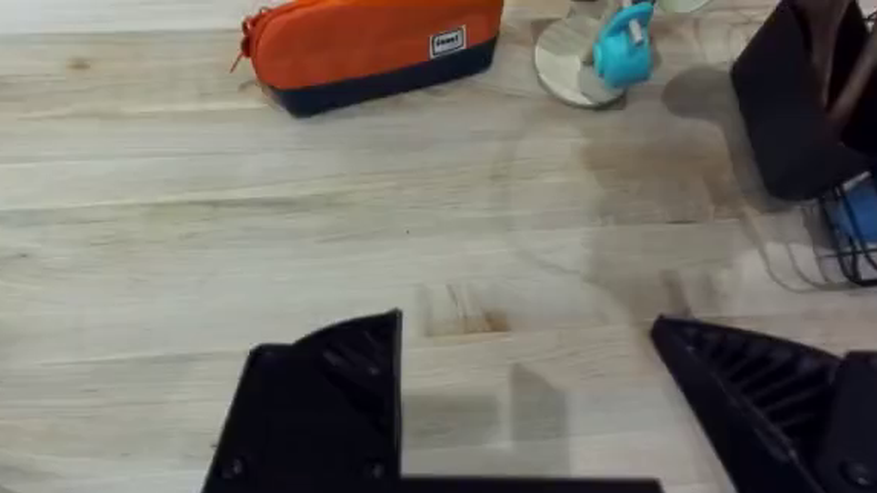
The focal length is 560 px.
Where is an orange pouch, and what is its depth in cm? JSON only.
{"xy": [342, 52], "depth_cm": 48.6}
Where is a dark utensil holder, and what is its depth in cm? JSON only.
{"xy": [808, 159], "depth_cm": 44.6}
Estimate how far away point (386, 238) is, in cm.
50.6
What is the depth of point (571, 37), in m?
0.565
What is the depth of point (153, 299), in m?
0.482
